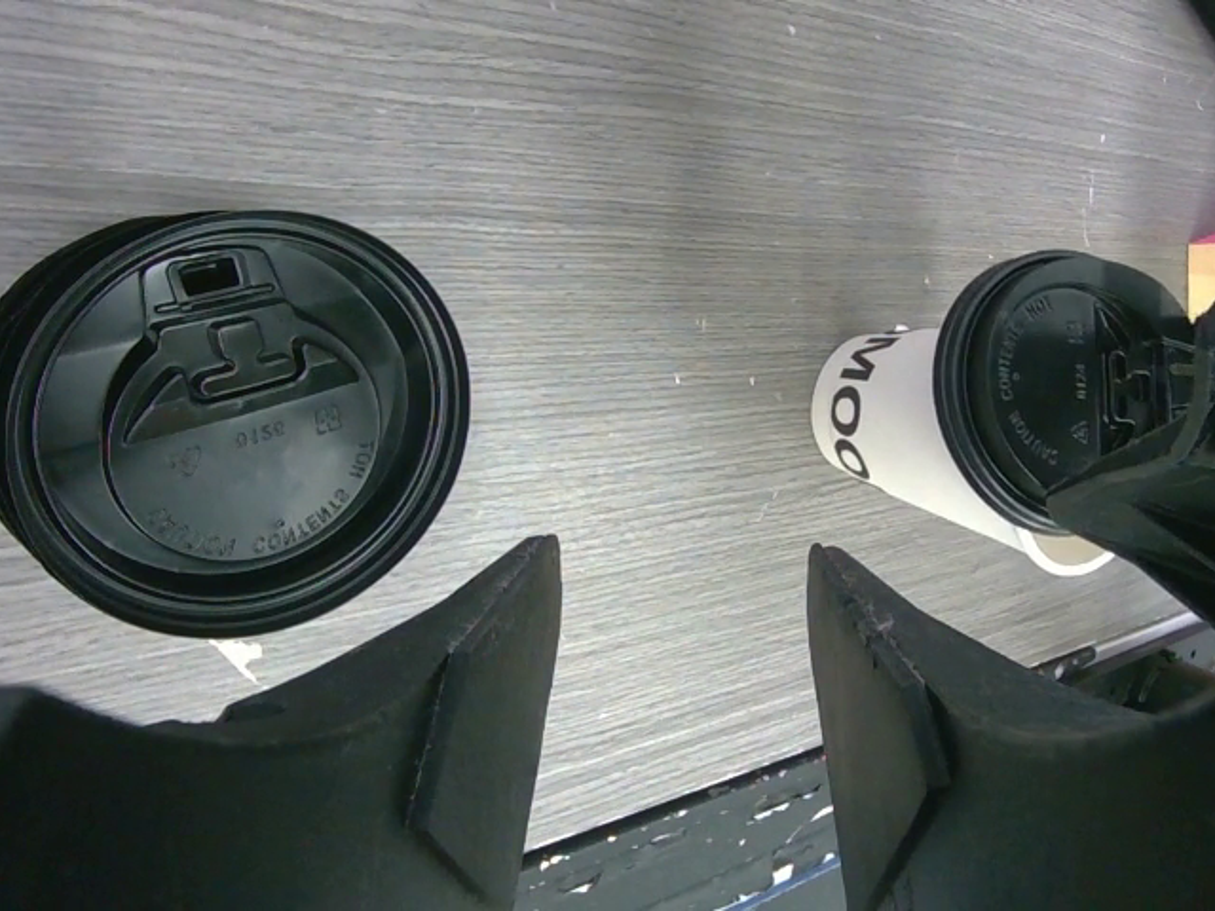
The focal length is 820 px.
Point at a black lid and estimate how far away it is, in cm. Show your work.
Position in the image: (223, 397)
Opposite edges: (219, 213), (219, 634)
Span in the image = 634 - 213 = 421 px
True span ≈ 8.9 cm
Distance from the camera = focal length × true span / span in the image = 820 × 8.9 / 421 = 17.3 cm
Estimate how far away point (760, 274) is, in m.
0.316
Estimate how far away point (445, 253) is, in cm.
25.0
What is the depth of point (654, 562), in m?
0.314
